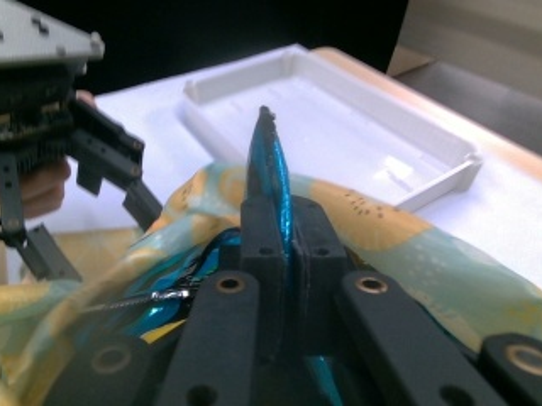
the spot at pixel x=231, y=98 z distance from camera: 20.8 in
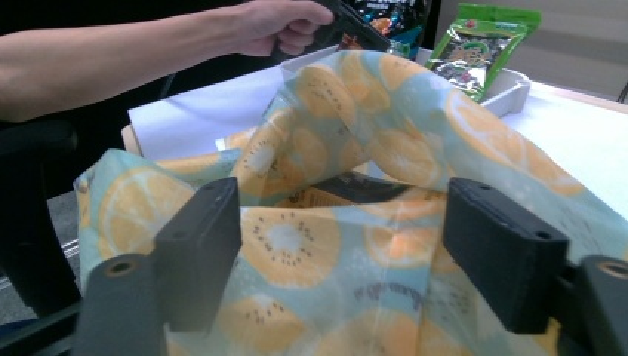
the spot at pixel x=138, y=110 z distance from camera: 21.5 in
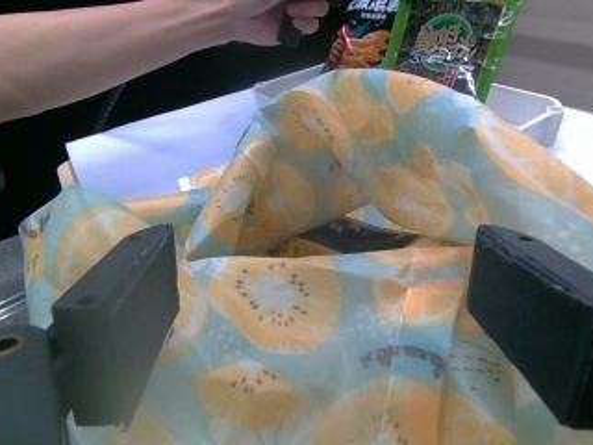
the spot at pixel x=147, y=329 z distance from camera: 3.1 in
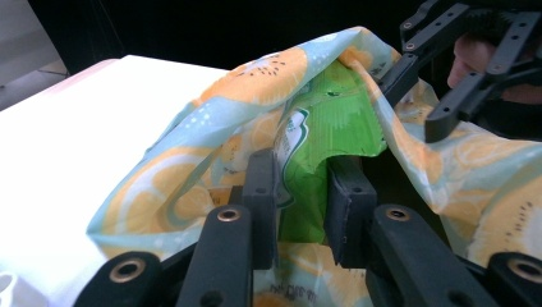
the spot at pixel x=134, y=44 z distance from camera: 51.2 in
